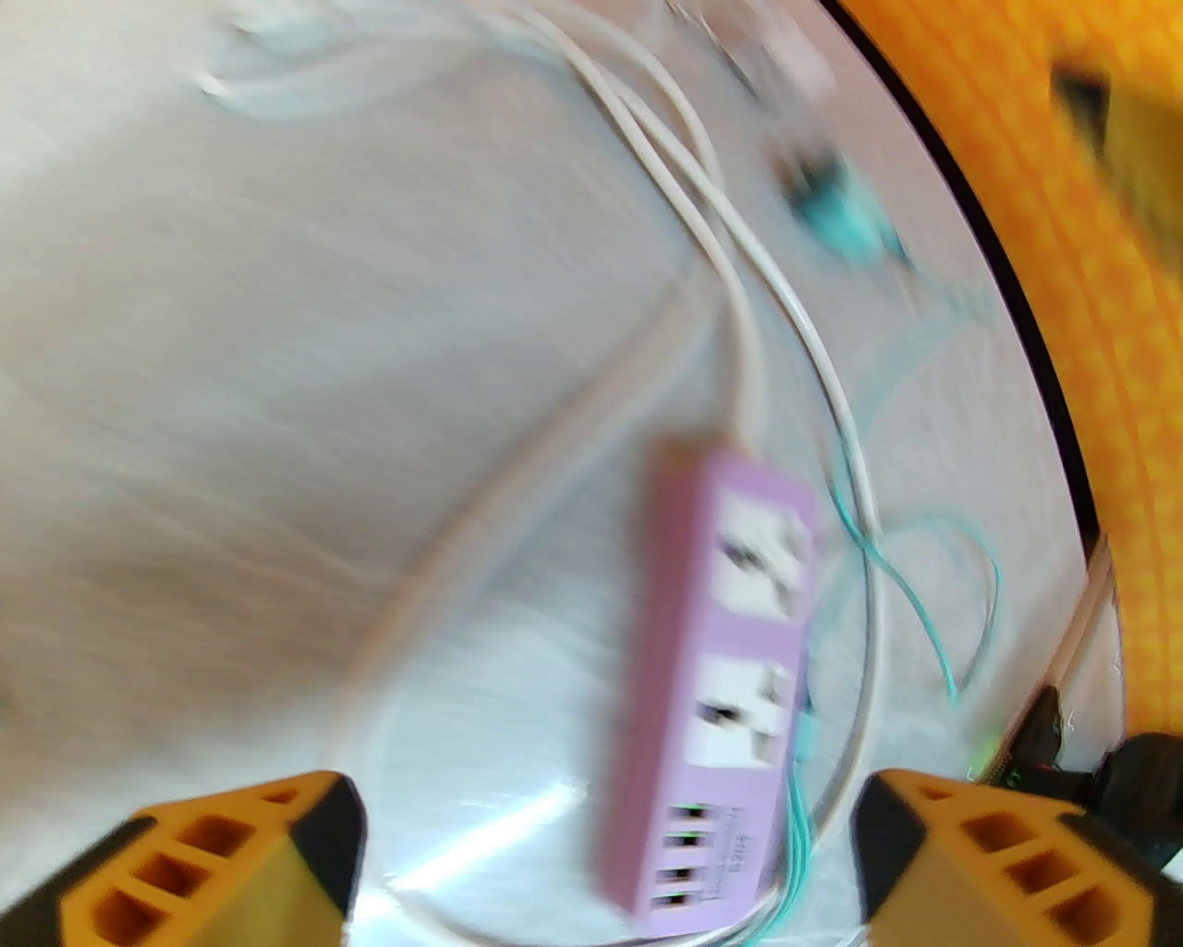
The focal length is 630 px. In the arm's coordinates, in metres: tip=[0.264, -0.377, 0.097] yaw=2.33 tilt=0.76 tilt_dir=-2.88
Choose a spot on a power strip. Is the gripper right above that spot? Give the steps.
Power strip: pixel (696, 823)
Where the gripper would land: (432, 700)
Gap right in the picture ≈ 0.071 m
Gap up in the picture ≈ -0.040 m
Picture right, in the arm's axes = (cos(yaw), sin(yaw)) = (cos(2.33), sin(2.33)) = (-0.688, 0.725)
Picture up, in the arm's axes = (-sin(yaw), cos(yaw)) = (-0.725, -0.688)
Move = gap right × picture right + gap up × picture up = 0.071 × (-0.688, 0.725) + (-0.040) × (-0.725, -0.688) = (-0.020, 0.079) m
Goal = tip + move = (0.264, -0.377) + (-0.020, 0.079) = (0.244, -0.298) m
Length of the move = √((-0.020)² + 0.079²) = 0.081 m
Lined up (within 0.02 m)? 0.081 ≥ 0.02, so no
